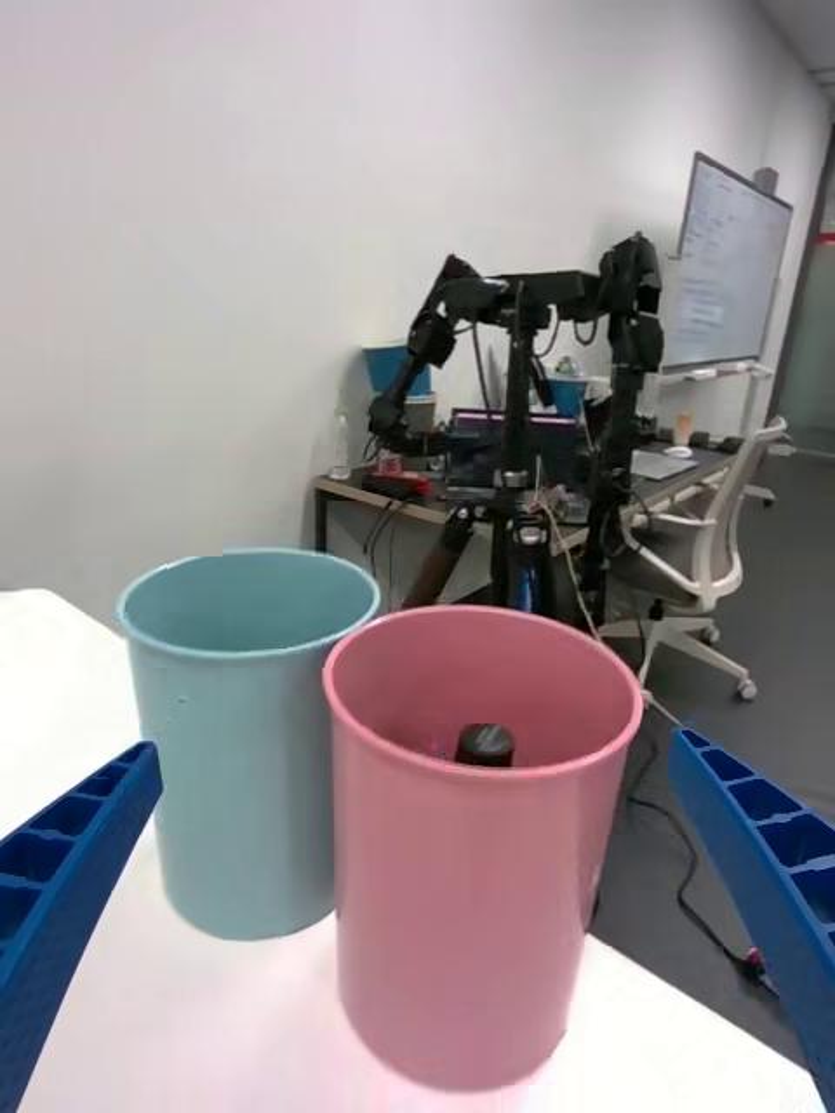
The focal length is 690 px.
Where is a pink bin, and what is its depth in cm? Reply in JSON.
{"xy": [461, 926], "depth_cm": 32.2}
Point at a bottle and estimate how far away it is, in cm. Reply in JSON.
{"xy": [340, 465], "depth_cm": 205.7}
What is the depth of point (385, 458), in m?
1.970
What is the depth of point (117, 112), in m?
1.325
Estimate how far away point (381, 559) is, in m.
2.304
